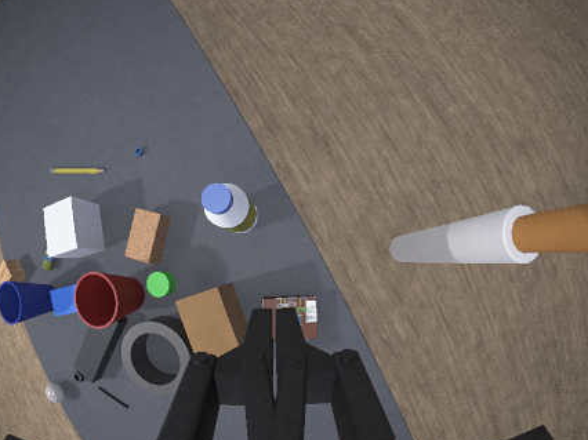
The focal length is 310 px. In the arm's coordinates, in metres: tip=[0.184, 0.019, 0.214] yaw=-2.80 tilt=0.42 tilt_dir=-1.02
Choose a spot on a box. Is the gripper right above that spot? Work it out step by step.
Box: pixel (302, 309)
Going straight down, the gripper lands at: (293, 277)
Gap right in the picture ≈ 0.012 m
Gap up in the picture ≈ -0.040 m
Picture right, in the arm's axes = (cos(yaw), sin(yaw)) = (cos(-2.80), sin(-2.80)) = (-0.942, -0.335)
Picture up, in the arm's axes = (-sin(yaw), cos(yaw)) = (0.335, -0.942)
Move = gap right × picture right + gap up × picture up = 0.012 × (-0.942, -0.335) + (-0.040) × (0.335, -0.942) = (-0.025, 0.034) m
Goal = tip + move = (0.184, 0.019) + (-0.025, 0.034) = (0.159, 0.053) m
Length of the move = √((-0.025)² + 0.034²) = 0.042 m
Lined up (within 0.02 m)? 0.042 ≥ 0.02, so no
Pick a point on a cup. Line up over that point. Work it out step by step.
Cup: pixel (102, 300)
Going straight down, the gripper lands at: (293, 277)
Gap right in the picture ≈ -0.271 m
Gap up in the picture ≈ -0.034 m
Picture right, in the arm's axes = (cos(yaw), sin(yaw)) = (cos(-2.80), sin(-2.80)) = (-0.942, -0.335)
Picture up, in the arm's axes = (-sin(yaw), cos(yaw)) = (0.335, -0.942)
Move = gap right × picture right + gap up × picture up = -0.271 × (-0.942, -0.335) + (-0.034) × (0.335, -0.942) = (0.244, 0.123) m
Goal = tip + move = (0.184, 0.019) + (0.244, 0.123) = (0.428, 0.142) m
Length of the move = √(0.244² + 0.123²) = 0.273 m
Lined up to begin with (within 0.02 m)? 0.273 ≥ 0.02, so no
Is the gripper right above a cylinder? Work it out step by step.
Cylinder: pixel (160, 283)
Going straight down, the gripper lands at: (293, 277)
Gap right in the picture ≈ -0.179 m
Gap up in the picture ≈ -0.008 m
Picture right, in the arm's axes = (cos(yaw), sin(yaw)) = (cos(-2.80), sin(-2.80)) = (-0.942, -0.335)
Picture up, in the arm's axes = (-sin(yaw), cos(yaw)) = (0.335, -0.942)
Move = gap right × picture right + gap up × picture up = -0.179 × (-0.942, -0.335) + (-0.008) × (0.335, -0.942) = (0.166, 0.068) m
Goal = tip + move = (0.184, 0.019) + (0.166, 0.068) = (0.350, 0.087) m
Length of the move = √(0.166² + 0.068²) = 0.179 m
Lined up (within 0.02 m)? 0.179 ≥ 0.02, so no
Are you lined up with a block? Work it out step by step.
Block: pixel (213, 320)
Going straight down, the gripper lands at: (293, 277)
Gap right in the picture ≈ -0.089 m
Gap up in the picture ≈ -0.045 m
Picture right, in the arm's axes = (cos(yaw), sin(yaw)) = (cos(-2.80), sin(-2.80)) = (-0.942, -0.335)
Picture up, in the arm's axes = (-sin(yaw), cos(yaw)) = (0.335, -0.942)
Move = gap right × picture right + gap up × picture up = -0.089 × (-0.942, -0.335) + (-0.045) × (0.335, -0.942) = (0.069, 0.072) m
Goal = tip + move = (0.184, 0.019) + (0.069, 0.072) = (0.253, 0.091) m
Length of the move = √(0.069² + 0.072²) = 0.100 m
Lined up (within 0.02 m)? 0.100 ≥ 0.02, so no
